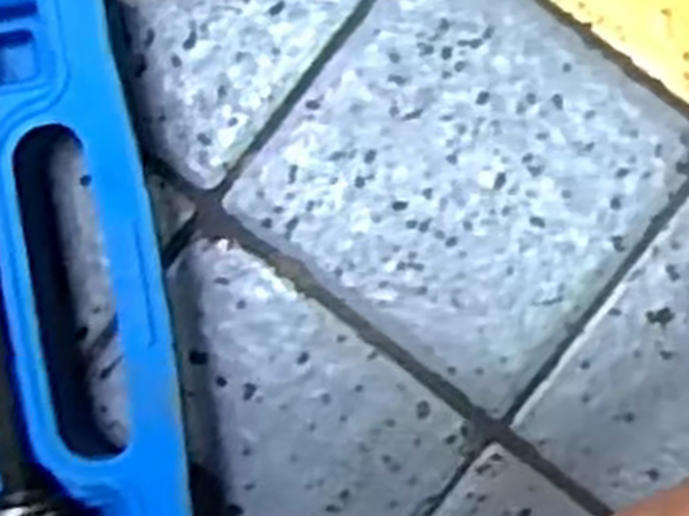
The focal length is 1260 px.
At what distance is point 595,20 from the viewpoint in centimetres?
52.8

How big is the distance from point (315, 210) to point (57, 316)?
0.379 feet

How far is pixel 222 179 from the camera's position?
54.5cm

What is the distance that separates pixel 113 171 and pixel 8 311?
6.7 cm

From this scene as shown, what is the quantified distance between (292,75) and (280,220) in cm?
6.2

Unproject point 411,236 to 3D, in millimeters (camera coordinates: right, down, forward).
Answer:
(29, -9, 535)

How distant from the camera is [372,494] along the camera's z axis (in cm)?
54.2

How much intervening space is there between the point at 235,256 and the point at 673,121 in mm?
195

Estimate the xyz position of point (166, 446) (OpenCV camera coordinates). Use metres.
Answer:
(-0.067, 0.071, 0.485)

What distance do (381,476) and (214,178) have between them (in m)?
0.147

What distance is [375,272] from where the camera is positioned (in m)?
0.535

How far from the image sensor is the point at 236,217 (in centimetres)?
54.2

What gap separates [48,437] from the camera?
49.3 centimetres

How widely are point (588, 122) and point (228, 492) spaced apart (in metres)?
0.219

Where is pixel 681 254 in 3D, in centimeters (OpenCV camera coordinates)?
(14.3, -0.1, 52.4)

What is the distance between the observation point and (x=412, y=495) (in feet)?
1.772

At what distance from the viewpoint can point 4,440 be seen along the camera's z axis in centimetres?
50.4

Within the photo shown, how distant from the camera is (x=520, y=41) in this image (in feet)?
1.743
